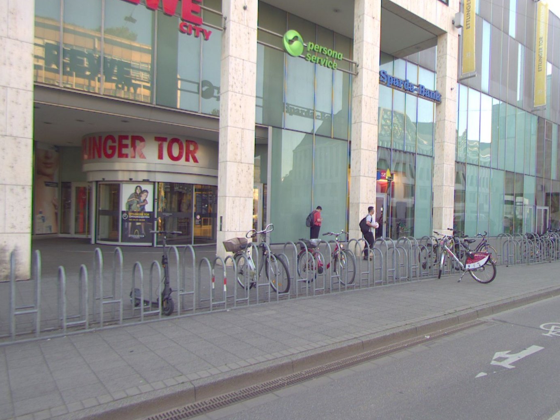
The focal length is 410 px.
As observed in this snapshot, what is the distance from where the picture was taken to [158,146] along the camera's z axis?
15584mm

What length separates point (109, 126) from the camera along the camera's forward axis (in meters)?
15.1

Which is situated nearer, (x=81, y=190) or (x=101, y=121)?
(x=101, y=121)

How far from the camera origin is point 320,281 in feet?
29.0

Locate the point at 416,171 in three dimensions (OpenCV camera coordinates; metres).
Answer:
(7.21, -1.95, 20.73)

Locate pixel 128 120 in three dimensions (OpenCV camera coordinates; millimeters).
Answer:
(-4942, -2821, 13929)

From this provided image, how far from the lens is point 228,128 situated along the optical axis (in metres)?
11.1

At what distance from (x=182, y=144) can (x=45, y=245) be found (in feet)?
19.1

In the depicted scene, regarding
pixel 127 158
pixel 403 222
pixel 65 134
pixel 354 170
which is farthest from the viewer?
pixel 403 222

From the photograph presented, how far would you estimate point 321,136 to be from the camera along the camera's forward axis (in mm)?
17121

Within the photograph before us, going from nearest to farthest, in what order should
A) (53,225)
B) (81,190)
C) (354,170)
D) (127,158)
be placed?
1. (354,170)
2. (127,158)
3. (53,225)
4. (81,190)

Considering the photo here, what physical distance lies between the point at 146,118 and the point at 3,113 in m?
5.47

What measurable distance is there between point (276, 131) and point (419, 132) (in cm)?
902

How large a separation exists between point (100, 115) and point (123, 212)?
3.93 metres

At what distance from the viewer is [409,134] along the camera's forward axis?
804 inches

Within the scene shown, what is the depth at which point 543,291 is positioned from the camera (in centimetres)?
732

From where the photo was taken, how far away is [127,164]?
1558 centimetres

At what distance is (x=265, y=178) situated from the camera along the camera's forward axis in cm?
1710

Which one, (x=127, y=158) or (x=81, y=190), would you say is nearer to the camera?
(x=127, y=158)

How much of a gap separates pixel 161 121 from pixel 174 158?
6.74 ft

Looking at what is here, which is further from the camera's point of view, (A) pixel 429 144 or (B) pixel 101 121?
(A) pixel 429 144

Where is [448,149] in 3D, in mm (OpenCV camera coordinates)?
(7221, -2500, 16784)

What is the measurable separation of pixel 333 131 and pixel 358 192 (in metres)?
4.50
